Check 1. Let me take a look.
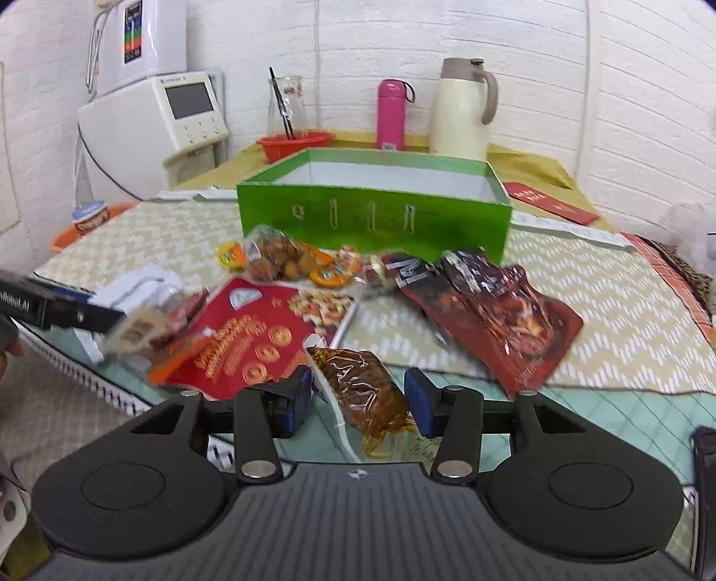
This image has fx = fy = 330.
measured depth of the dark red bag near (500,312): 22.0 cm
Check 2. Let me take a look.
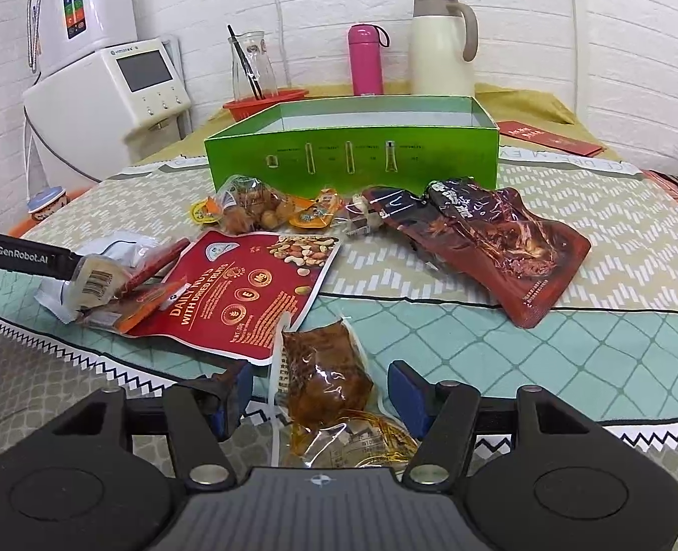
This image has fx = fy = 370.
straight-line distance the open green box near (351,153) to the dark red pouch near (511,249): 16.4 cm
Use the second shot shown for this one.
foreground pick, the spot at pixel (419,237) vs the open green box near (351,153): The spot at pixel (419,237)
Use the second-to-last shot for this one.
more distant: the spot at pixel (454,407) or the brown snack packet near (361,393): The brown snack packet near (361,393)
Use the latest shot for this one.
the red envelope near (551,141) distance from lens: 49.0 cm
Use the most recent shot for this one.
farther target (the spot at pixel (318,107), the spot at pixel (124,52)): The spot at pixel (124,52)
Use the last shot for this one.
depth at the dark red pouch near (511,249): 22.0 cm
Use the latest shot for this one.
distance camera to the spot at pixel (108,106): 66.3 cm
